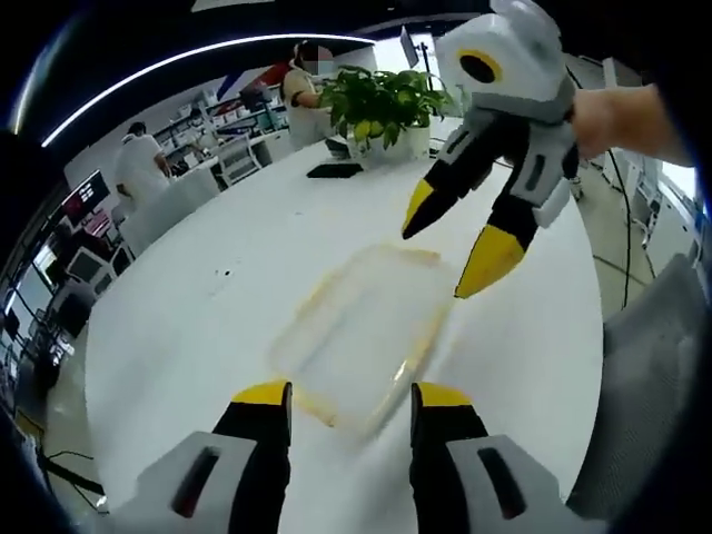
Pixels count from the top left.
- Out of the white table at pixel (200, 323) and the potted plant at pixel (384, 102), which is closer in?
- The white table.
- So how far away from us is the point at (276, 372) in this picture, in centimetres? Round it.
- 24 centimetres.
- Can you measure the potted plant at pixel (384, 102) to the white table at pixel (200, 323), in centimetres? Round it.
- 65 centimetres.
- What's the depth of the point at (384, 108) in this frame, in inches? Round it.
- 20 inches.
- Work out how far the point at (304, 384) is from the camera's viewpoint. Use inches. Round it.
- 9 inches.
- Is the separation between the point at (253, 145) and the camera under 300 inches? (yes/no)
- Yes.
